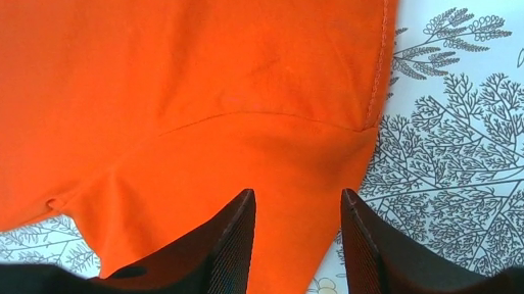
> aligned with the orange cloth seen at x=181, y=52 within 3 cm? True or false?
False.
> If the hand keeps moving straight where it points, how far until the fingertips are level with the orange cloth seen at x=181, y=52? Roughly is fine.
Approximately 0.09 m.
